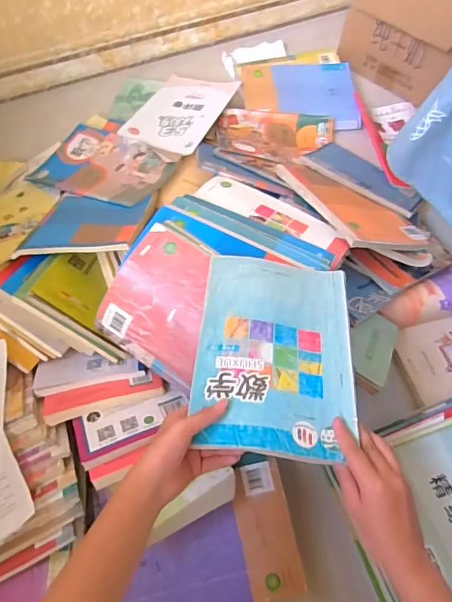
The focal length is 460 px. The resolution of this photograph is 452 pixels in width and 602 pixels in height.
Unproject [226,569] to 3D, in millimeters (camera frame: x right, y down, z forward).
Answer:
(1, 350, 600)

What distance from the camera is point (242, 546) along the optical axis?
610 mm

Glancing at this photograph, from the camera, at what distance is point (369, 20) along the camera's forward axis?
1.036m

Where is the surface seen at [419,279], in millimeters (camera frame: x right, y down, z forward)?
(338, -38, 790)

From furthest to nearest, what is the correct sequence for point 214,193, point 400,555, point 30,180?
point 30,180 > point 214,193 > point 400,555

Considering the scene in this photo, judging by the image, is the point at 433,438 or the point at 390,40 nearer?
the point at 433,438

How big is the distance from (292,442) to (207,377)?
0.114m

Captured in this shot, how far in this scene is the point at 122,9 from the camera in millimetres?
1026

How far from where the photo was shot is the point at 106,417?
62.0 cm

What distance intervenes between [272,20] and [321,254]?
848mm

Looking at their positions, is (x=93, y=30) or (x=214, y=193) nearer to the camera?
(x=214, y=193)

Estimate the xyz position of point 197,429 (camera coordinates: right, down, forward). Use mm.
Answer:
(-29, 129, 459)

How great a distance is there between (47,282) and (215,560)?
1.445ft

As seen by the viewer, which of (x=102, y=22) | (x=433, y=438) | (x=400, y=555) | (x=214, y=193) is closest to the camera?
(x=400, y=555)

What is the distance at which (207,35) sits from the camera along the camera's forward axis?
115.1cm

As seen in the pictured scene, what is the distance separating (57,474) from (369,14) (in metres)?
1.111

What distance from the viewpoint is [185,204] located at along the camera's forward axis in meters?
0.701

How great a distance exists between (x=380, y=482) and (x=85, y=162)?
2.604 ft

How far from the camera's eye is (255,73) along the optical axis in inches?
41.74

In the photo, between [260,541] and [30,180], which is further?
[30,180]

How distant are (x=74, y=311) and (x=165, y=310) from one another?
0.139m

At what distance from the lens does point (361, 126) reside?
1.013 meters

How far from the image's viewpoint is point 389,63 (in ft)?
3.480
